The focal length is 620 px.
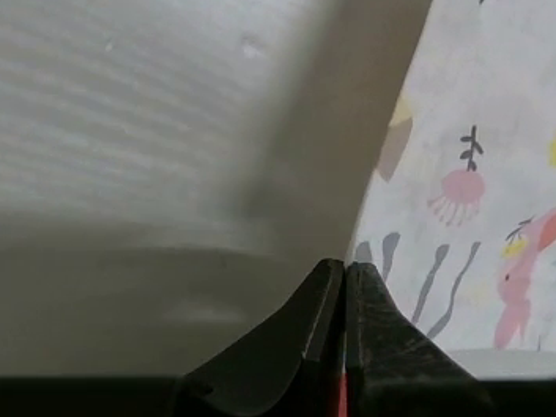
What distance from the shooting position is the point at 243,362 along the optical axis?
8.6cm

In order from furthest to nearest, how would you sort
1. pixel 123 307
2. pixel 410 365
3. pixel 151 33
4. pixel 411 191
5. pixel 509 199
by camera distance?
pixel 509 199, pixel 411 191, pixel 123 307, pixel 151 33, pixel 410 365

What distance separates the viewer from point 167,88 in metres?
0.130

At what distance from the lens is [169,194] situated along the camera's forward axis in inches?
5.47

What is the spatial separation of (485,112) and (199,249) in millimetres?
88

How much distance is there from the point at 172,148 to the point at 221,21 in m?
0.029

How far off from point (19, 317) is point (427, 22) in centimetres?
11.4

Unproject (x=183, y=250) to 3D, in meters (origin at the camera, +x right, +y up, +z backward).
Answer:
(-0.021, -0.010, -0.147)

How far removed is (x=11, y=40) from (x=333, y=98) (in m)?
0.071

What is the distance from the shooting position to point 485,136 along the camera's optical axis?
0.568 feet

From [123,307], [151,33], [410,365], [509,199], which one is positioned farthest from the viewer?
[509,199]

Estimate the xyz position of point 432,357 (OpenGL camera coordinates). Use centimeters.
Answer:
(2.1, -2.1, -8.3)

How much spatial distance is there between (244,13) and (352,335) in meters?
0.073

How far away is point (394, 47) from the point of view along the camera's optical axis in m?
0.156

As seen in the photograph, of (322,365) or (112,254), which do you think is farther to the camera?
(112,254)

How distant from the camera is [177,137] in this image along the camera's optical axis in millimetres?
135

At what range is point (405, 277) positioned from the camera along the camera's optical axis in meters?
0.178

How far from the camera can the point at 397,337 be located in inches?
3.63

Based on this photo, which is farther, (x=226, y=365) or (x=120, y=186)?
(x=120, y=186)

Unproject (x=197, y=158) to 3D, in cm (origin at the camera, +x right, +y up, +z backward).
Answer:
(-1.7, 1.1, -13.9)

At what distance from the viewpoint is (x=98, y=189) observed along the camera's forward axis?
130 mm

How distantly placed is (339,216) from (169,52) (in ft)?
0.213

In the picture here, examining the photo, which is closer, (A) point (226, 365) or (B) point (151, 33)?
(A) point (226, 365)
